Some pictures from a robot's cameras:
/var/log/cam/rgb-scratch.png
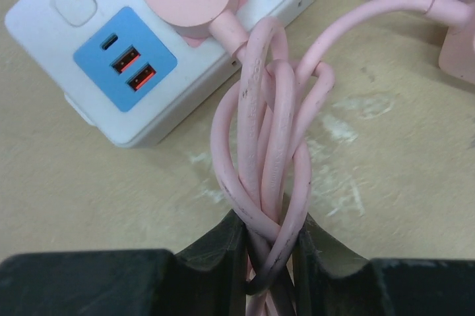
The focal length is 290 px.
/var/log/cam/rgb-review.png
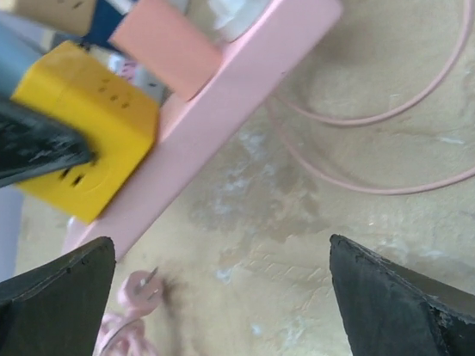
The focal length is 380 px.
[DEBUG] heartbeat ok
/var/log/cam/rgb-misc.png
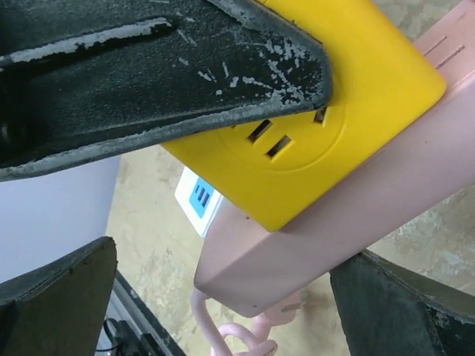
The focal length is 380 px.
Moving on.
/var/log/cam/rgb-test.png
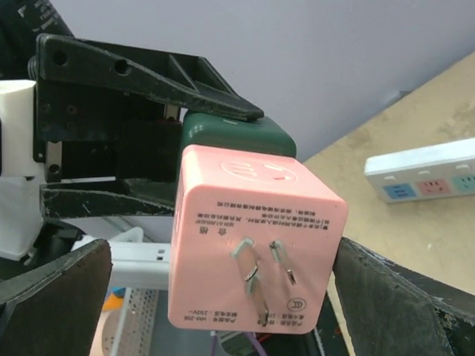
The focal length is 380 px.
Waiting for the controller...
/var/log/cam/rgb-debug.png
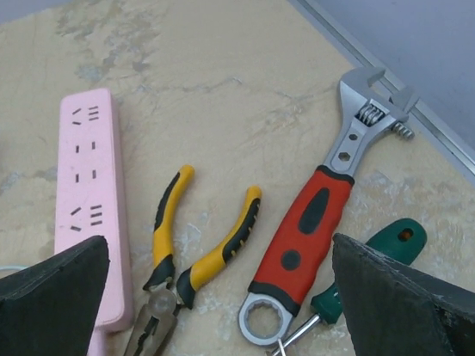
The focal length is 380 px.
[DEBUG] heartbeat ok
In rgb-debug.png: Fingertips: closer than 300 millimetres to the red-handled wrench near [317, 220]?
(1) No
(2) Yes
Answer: (2) Yes
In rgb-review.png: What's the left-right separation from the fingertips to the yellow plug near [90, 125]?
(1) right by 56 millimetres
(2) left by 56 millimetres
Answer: (2) left by 56 millimetres
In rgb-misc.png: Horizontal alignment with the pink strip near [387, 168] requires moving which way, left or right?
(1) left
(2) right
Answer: (2) right
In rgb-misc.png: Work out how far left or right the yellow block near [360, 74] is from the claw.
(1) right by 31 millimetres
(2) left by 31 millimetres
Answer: (1) right by 31 millimetres
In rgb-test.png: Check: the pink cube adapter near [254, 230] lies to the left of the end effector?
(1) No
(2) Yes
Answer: (1) No
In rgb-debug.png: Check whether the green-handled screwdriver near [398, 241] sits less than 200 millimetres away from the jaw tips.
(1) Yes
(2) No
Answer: (1) Yes
